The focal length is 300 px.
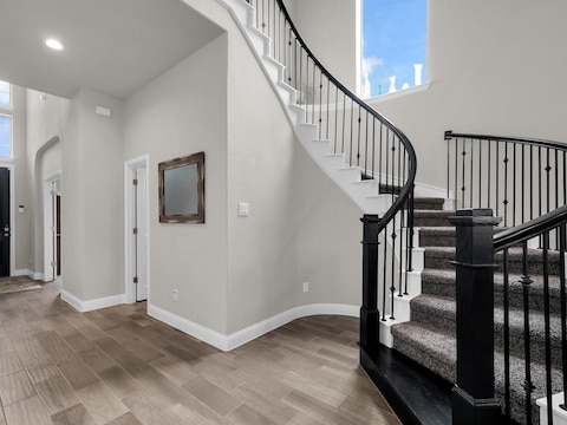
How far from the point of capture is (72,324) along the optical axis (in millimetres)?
3196

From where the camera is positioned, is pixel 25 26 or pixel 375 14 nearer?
pixel 25 26

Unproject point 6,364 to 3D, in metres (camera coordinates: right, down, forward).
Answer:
(-2.34, 1.28, 2.28)

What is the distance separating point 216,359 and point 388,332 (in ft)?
4.74

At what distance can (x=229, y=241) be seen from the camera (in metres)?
2.73

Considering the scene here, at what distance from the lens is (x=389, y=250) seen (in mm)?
3374

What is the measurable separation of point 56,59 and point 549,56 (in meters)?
5.41

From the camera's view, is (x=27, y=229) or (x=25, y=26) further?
(x=27, y=229)

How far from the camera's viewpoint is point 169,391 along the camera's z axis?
6.67 feet

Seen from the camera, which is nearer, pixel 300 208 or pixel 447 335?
pixel 447 335

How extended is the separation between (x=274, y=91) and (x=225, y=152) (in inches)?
44.6

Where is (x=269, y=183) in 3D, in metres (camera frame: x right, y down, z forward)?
(-0.17, -0.32, 3.27)

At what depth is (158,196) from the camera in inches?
136

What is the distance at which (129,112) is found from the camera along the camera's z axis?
395 centimetres

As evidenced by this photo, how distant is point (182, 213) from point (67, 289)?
96.3 inches

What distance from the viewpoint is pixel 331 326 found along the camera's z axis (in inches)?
133

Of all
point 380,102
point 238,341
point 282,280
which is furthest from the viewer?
point 380,102

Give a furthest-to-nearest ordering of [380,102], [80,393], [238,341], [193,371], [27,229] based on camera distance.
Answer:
[27,229]
[380,102]
[238,341]
[193,371]
[80,393]

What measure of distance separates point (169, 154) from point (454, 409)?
3219 mm

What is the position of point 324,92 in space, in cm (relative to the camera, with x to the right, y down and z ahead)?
(68, -209, 527)

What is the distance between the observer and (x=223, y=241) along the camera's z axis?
8.96 ft

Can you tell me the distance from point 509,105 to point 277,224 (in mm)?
3109

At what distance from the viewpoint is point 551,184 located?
358 centimetres
